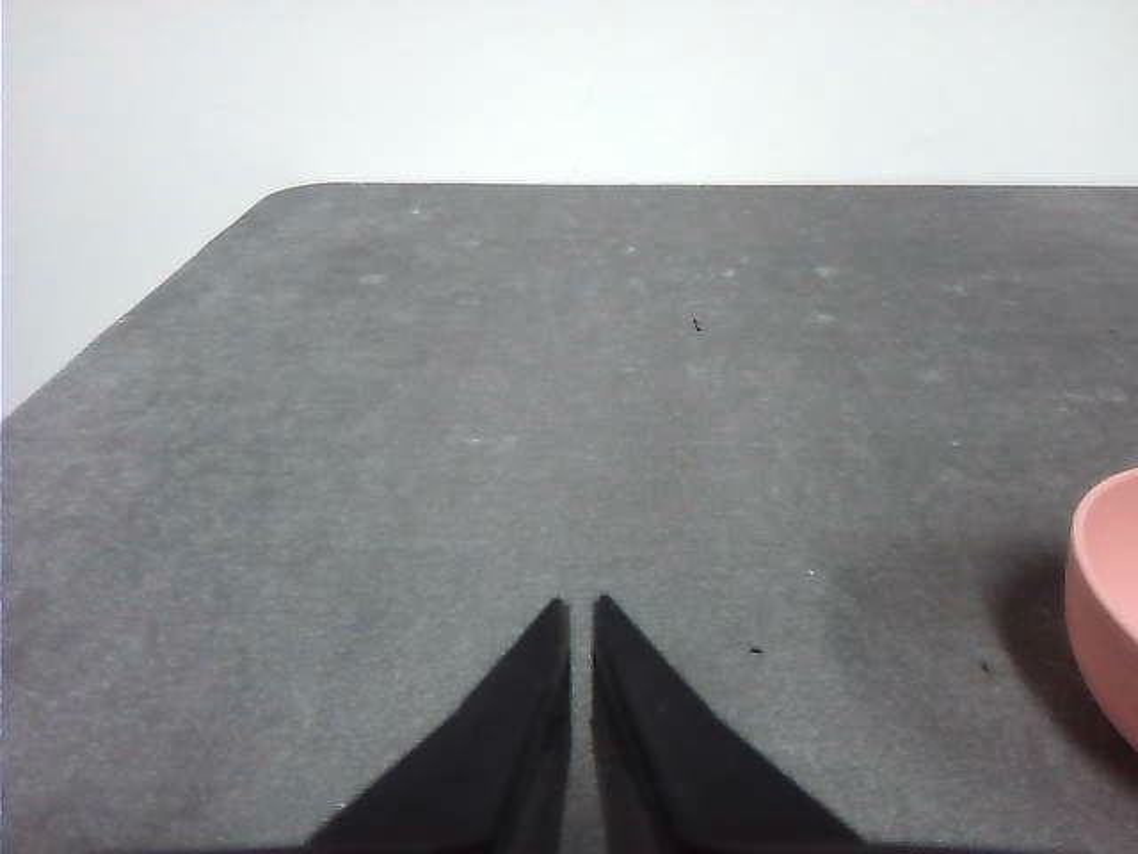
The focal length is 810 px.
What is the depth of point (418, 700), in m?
0.252
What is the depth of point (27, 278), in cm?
75.0
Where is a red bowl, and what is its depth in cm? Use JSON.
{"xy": [1106, 596], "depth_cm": 21.1}
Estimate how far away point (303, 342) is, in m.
0.458
